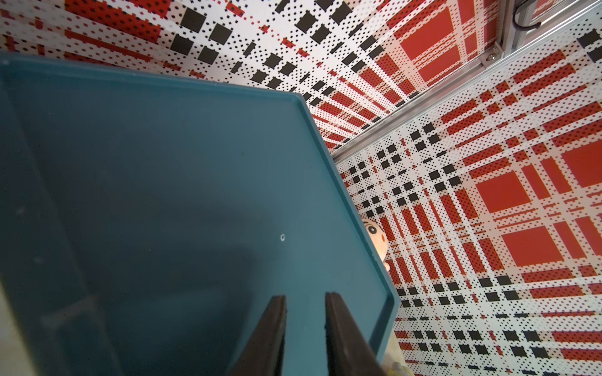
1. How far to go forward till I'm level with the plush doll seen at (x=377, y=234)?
12.7 inches or so.
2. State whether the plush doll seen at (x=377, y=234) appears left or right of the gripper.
I'd say right.
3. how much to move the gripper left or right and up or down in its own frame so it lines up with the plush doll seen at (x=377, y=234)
The gripper should go 6.8 inches to the right and 8.8 inches down.
